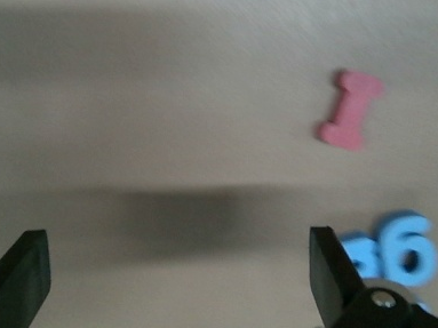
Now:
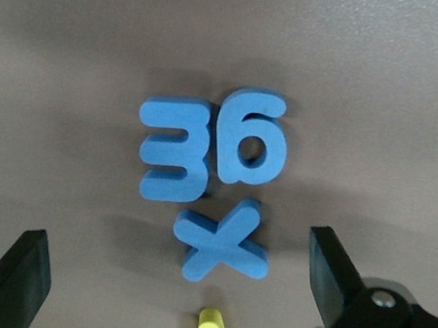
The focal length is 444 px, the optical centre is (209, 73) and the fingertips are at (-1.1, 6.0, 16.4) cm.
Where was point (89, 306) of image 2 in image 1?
out of view
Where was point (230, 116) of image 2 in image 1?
[389, 237]
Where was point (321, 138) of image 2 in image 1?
out of view
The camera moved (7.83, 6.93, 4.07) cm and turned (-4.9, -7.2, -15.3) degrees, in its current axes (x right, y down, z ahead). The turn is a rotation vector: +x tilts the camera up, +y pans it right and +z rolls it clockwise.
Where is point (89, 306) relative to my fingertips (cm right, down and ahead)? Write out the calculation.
In image 1: out of view, so can't triangulate
Estimated depth ≈ 17.3 cm
Right of the camera = (x − centre x) × depth ÷ focal length = (89 − 209) × 17.3 ÷ 444 = -4.7 cm
Down from the camera = (y − centre y) × depth ÷ focal length = (306 − 73) × 17.3 ÷ 444 = 9.1 cm
Offset = (right, down, depth) − fingertips = (-4.7, 9.1, 17.3) − (-1.1, 6.0, 16.4) = (-3.6, 3.1, 0.9) cm
Between the fingers? no
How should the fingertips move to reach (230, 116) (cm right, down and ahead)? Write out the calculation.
In image 1: (389, 237)
Lens distortion: small
Without the rotation = (389, 237) rotated by (4.9, 7.2, 15.3) degrees = (403, 252)
Parallax in x = 403 − 230 = 173 px
Pixels from centre = 403 − 209 = 194 px
Depth = (focal length × move right − pixels from centre × move ahead) ÷ parallax = (444 × 7.83 − 194 × 4.07) ÷ 173 = (3476.52 − 789.58) ÷ 173 = 2686.94 ÷ 173 = 15.5 cm
Right of the camera = (x − centre x) × depth ÷ focal length = (230 − 209) × 15.5 ÷ 444 = 0.7 cm
Down from the camera = (y − centre y) × depth ÷ focal length = (116 − 73) × 15.5 ÷ 444 = 1.5 cm
Offset = (right, down, depth) − fingertips = (0.7, 1.5, 15.5) − (-1.1, 6.0, 16.4) = (1.8, -4.5, -0.9) cm
Between the fingers? no
